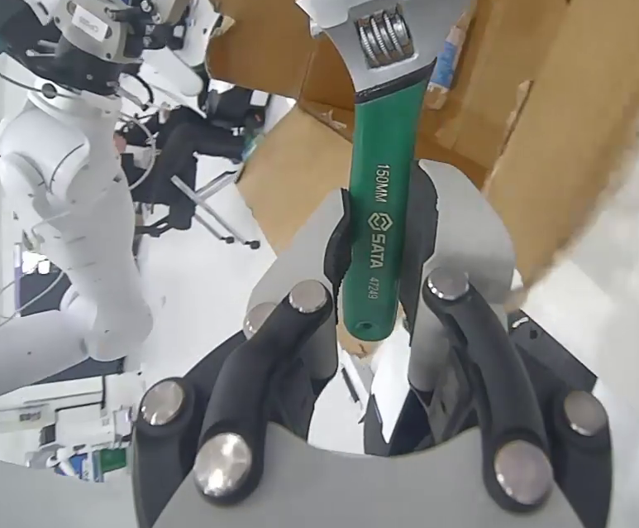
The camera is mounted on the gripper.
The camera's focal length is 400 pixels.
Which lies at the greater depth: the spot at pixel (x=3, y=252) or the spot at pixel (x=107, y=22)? the spot at pixel (x=3, y=252)
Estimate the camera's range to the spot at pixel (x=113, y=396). 637 cm
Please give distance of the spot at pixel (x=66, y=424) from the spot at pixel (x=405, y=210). 714 cm
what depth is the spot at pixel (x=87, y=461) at 565 cm
